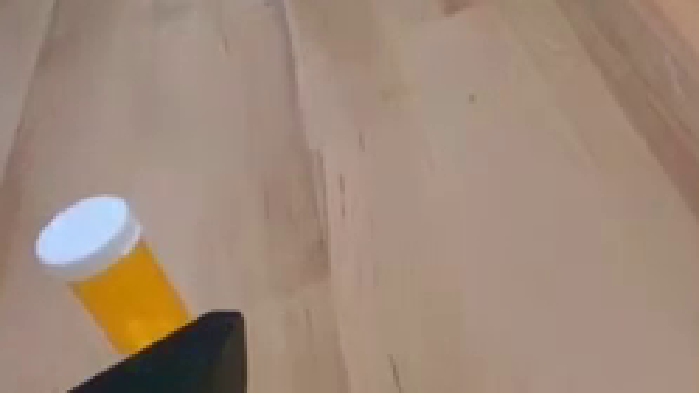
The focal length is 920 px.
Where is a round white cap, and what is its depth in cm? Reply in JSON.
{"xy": [88, 240], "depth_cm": 23.7}
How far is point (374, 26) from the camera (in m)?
0.41
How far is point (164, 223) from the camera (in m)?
0.34
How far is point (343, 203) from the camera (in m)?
0.32
